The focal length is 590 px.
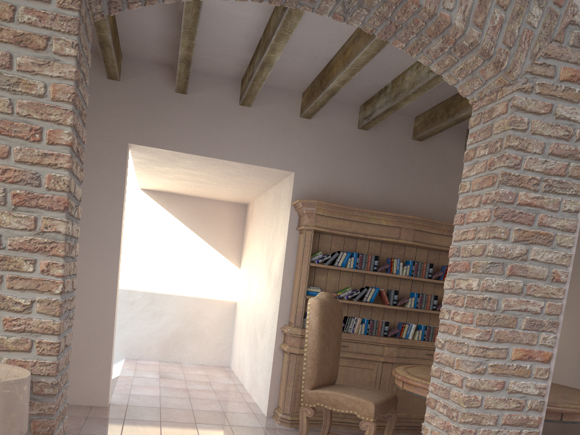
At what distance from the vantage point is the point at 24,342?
2.24m

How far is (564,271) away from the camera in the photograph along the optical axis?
9.03 ft

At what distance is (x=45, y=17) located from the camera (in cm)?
236

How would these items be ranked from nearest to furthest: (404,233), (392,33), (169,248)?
(392,33) → (404,233) → (169,248)

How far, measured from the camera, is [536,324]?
8.89 feet

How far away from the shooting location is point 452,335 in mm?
2873

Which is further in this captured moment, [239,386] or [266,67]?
[239,386]

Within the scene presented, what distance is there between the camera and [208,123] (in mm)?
5408

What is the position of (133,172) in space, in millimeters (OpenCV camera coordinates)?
(-2013, -544, 8111)

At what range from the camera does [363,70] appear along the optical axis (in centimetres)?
485

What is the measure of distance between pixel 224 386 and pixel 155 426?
6.95ft

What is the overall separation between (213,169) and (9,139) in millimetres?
3638

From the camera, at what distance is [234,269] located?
326 inches

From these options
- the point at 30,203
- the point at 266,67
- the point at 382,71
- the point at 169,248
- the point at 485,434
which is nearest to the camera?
the point at 30,203

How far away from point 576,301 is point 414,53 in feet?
11.4

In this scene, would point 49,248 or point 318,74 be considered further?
point 318,74

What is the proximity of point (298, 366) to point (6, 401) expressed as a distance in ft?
11.2

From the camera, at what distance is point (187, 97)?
5.39 meters

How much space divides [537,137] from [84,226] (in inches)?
145

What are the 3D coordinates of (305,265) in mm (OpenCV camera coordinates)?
(130, 408, 5205)

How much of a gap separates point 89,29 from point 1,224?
0.88 m

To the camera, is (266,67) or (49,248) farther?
(266,67)

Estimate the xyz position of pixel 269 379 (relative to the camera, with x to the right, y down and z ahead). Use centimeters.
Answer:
(-20, 148, 538)
